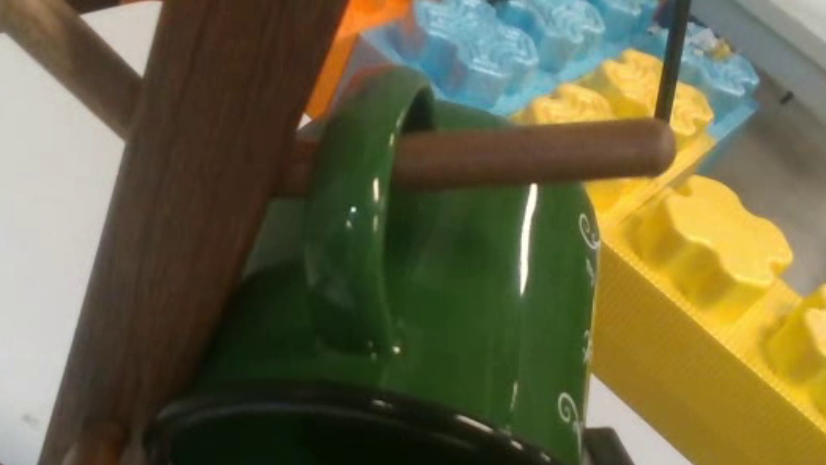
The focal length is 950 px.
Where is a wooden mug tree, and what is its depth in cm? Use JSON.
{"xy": [251, 16], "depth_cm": 12.9}
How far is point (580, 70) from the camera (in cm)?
100.7
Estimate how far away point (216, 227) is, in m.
0.15
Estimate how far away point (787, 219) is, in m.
2.17
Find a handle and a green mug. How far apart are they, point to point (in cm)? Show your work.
Handle: at (386, 103), depth ≈ 15.4 cm
Green mug: at (412, 350), depth ≈ 15.1 cm
Gap in the image plane ≈ 4.0 cm
Depth gap = 15.4 - 15.1 = 0.3 cm
Distance = √(gap in the image plane² + depth gap²) = √(4.0² + 0.3²) = 4.0 cm
